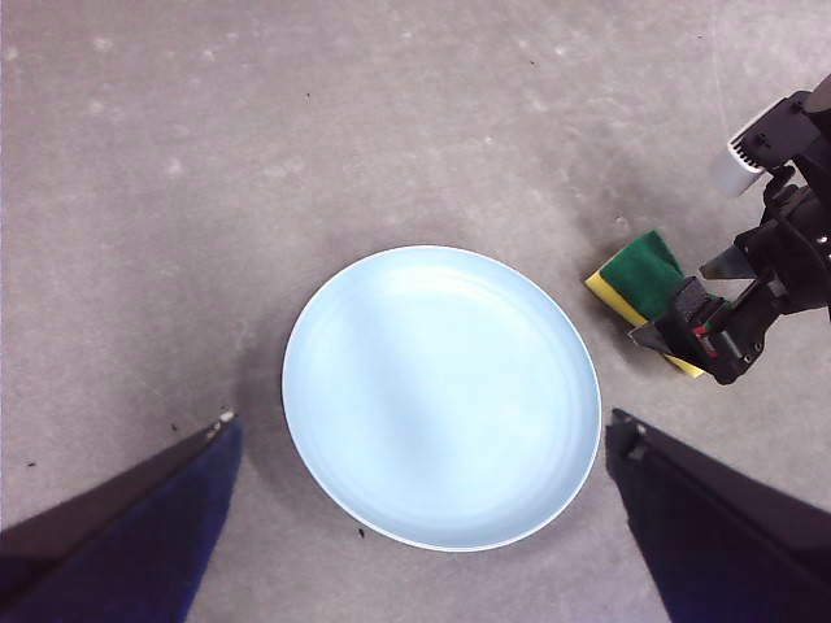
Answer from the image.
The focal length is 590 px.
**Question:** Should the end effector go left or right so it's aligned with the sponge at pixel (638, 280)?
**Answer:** right

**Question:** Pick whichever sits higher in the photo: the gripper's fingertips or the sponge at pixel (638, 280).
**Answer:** the sponge at pixel (638, 280)

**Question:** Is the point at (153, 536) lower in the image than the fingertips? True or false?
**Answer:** true

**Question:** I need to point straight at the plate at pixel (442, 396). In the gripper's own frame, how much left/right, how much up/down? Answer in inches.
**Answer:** 0.4 inches right; 4.6 inches down

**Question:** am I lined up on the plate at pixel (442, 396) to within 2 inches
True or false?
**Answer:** false

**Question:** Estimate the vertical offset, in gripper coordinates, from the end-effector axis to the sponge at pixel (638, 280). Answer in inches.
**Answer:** 2.4 inches down

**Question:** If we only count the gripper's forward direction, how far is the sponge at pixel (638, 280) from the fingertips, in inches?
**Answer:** 12.4 inches

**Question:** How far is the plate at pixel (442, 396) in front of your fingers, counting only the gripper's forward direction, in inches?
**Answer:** 9.3 inches

